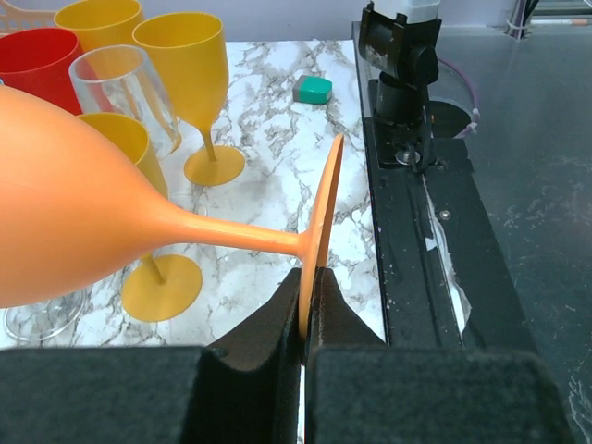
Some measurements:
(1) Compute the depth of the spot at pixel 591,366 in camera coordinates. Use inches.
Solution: Roughly 12.1 inches.
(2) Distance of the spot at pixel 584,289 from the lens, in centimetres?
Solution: It's about 35.7 centimetres away.
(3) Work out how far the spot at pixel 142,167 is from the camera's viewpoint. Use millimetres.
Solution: Looks like 265 millimetres.
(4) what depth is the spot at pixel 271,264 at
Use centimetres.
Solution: The depth is 40.4 centimetres.
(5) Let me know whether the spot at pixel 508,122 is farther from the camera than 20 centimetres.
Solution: Yep
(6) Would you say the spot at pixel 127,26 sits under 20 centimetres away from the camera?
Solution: Nope
